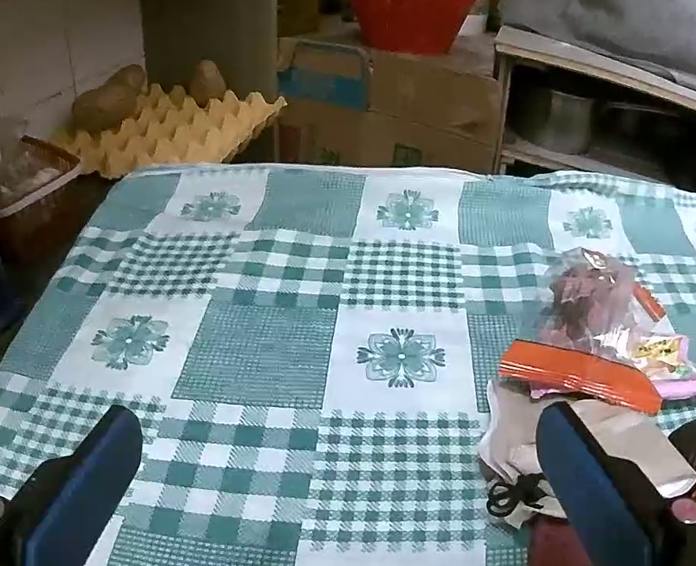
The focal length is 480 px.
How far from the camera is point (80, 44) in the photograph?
597 mm

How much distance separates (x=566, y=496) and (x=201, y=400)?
0.621ft

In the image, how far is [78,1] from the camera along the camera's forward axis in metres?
0.558

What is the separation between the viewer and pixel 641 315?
0.252 metres

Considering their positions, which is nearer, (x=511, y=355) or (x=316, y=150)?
(x=511, y=355)

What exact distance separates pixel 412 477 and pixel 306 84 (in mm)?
651

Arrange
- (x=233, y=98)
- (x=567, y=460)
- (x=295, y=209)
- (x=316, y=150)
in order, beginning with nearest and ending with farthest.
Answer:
1. (x=567, y=460)
2. (x=295, y=209)
3. (x=233, y=98)
4. (x=316, y=150)

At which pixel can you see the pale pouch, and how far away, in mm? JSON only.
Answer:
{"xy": [517, 442], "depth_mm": 187}

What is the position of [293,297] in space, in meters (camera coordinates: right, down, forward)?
(-0.034, 0.009, 0.298)

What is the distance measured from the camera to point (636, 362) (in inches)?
9.97

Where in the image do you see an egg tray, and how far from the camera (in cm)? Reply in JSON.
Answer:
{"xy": [181, 129], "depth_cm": 61.1}

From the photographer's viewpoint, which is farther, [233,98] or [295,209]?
[233,98]

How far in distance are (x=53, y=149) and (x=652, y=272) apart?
0.597 meters

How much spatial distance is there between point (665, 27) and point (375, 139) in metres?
0.564

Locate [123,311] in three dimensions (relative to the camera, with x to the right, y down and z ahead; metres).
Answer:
(-0.140, 0.018, 0.279)

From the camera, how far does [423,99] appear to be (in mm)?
660

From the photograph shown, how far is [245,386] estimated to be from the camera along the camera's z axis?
24.3 cm

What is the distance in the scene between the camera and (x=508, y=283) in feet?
1.035

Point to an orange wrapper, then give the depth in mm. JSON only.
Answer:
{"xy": [579, 376], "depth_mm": 208}

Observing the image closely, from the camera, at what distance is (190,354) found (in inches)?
10.11
